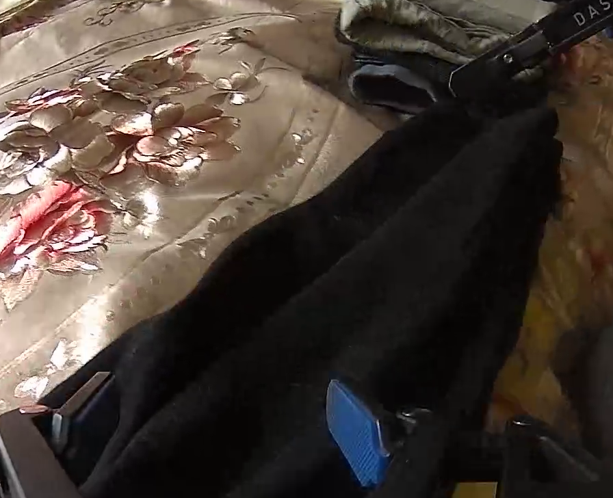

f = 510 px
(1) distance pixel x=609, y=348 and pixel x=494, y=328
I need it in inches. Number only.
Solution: 3
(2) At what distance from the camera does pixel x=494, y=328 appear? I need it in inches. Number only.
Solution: 9
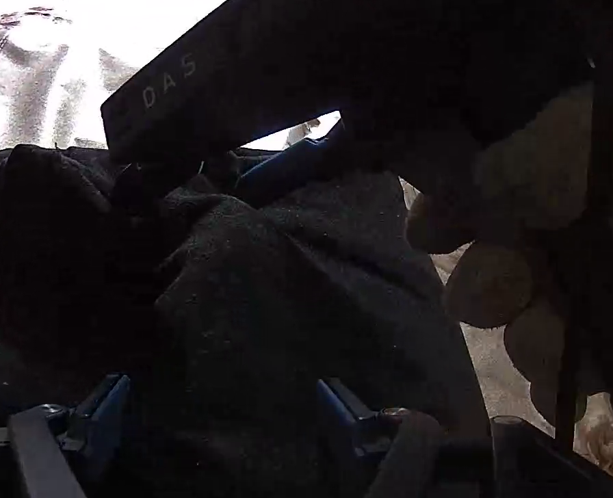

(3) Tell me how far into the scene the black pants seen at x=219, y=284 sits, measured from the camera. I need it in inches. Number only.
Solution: 7
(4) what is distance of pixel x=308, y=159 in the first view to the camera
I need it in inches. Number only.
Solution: 14
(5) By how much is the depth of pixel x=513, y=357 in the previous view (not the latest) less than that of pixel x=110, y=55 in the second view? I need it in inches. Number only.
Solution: 4
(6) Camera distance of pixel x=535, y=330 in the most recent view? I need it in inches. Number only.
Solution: 5
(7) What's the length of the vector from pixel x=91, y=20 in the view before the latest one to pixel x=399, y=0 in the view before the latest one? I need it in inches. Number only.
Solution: 18
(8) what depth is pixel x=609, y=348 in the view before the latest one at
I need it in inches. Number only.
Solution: 10
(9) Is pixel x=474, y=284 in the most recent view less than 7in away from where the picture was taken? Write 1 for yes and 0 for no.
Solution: 1
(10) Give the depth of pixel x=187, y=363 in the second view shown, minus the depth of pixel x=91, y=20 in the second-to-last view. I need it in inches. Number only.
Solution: -19
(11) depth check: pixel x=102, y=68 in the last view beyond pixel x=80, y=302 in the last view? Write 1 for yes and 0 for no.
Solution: 1
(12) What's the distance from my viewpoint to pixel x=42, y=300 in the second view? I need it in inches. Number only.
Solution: 6
